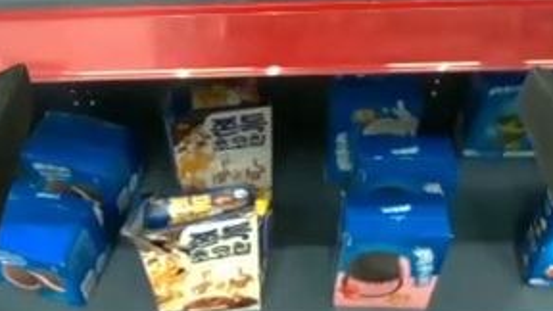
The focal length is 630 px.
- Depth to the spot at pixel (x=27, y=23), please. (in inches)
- It's roughly 13.0 inches from the lens.
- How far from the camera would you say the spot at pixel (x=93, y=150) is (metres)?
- 0.690 metres from the camera.
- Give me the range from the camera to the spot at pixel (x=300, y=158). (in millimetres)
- I'd estimate 785 millimetres.
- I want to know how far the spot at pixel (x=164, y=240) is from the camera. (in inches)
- Close to 21.5 inches.
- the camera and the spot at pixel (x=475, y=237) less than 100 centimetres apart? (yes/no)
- Yes
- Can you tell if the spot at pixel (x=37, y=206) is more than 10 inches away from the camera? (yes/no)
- Yes
